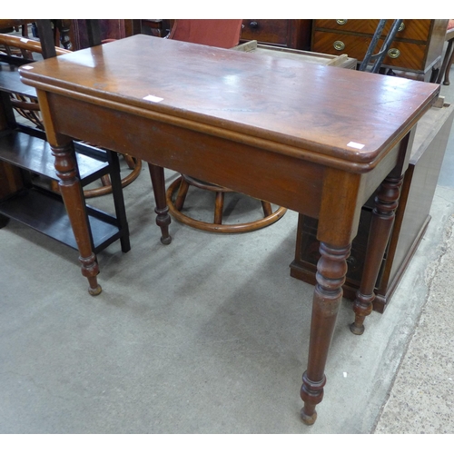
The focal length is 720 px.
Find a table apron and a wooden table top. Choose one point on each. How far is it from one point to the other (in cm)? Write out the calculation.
Table apron: at (195, 153), depth ~ 166.6 cm
Wooden table top: at (245, 96), depth ~ 168.4 cm
Offset in the image plane ~ 17.7 cm
Depth offset = 168.4 - 166.6 = 1.8 cm
Total distance = sqrt(offset in the image plane**2 + depth offset**2) = sqrt(17.7**2 + 1.8**2) = 17.8 cm
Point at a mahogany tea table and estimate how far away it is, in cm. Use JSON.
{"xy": [241, 147], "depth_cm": 158.3}
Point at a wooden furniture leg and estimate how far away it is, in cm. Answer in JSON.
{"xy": [71, 193], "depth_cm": 203.8}
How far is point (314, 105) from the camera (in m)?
1.636
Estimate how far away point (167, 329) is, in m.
2.117
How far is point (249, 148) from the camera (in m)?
1.575
